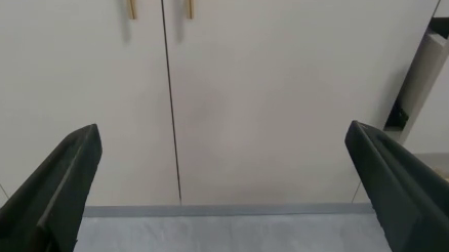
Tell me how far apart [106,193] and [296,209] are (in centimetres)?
44.9

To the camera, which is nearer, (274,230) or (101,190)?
(101,190)

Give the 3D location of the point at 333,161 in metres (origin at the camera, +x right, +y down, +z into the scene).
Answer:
(0.204, 0.068, 0.644)

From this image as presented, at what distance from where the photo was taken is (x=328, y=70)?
521 millimetres

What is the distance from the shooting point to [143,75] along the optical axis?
502mm

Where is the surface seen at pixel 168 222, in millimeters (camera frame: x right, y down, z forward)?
(-137, 237, 797)

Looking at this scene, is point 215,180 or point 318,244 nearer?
point 215,180

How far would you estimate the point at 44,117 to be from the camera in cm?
52.9

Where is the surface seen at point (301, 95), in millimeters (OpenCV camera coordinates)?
(120, -47, 547)

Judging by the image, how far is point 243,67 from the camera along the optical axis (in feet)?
1.667

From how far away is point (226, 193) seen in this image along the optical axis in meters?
0.690

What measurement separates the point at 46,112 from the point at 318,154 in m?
0.478

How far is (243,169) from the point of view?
25.41 inches

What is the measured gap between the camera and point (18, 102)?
0.508 metres

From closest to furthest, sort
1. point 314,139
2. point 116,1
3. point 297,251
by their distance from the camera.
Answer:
point 116,1 → point 314,139 → point 297,251

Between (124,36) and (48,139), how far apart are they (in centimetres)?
24.3

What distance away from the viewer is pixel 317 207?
2.670ft

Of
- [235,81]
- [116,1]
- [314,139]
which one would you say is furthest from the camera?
[314,139]

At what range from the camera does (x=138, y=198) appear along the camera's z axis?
2.219 ft

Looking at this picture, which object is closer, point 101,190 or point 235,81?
point 235,81

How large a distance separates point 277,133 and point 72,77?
346 millimetres

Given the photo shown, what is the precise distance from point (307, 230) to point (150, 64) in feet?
1.777

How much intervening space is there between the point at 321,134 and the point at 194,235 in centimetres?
38.1
